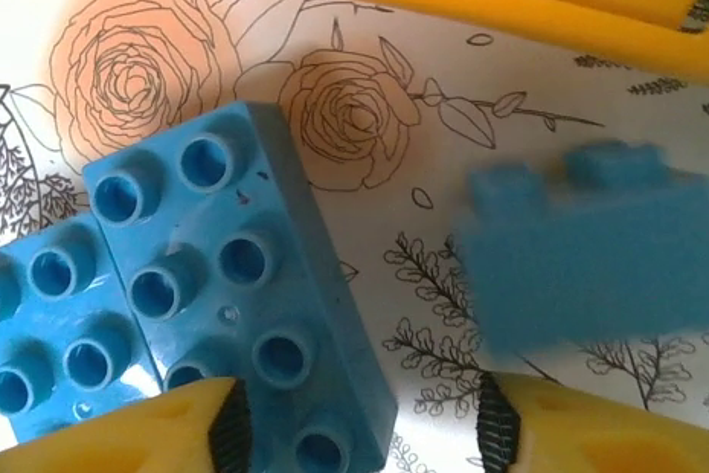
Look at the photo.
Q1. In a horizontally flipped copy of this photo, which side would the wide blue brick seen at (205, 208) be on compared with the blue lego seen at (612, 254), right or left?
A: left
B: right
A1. B

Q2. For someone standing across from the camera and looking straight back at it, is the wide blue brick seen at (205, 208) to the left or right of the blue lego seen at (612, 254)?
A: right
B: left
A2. A

